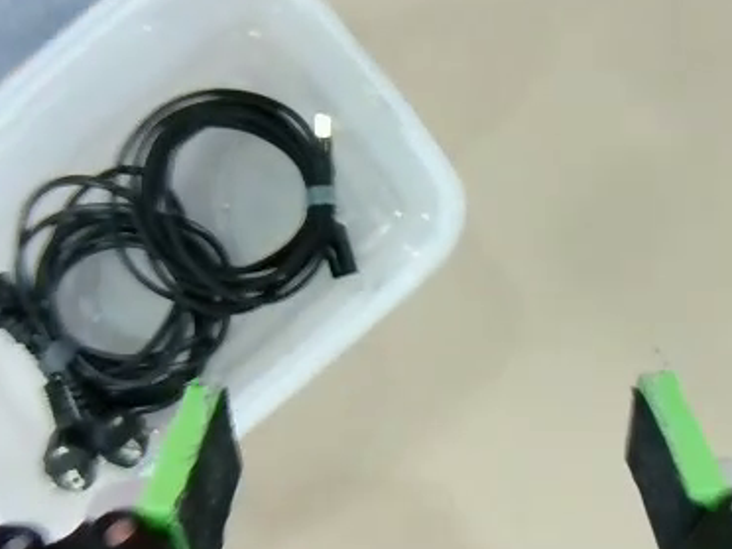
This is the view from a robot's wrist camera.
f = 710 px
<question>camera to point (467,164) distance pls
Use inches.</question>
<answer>17.7 inches</answer>
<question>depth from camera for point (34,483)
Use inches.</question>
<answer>16.2 inches</answer>
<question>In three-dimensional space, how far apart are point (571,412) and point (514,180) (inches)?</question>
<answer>6.3 inches</answer>
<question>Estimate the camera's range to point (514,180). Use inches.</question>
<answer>17.7 inches</answer>
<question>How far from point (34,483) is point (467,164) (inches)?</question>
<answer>13.7 inches</answer>
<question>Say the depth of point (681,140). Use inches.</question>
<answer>17.6 inches</answer>
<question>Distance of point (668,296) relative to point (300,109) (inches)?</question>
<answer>10.8 inches</answer>
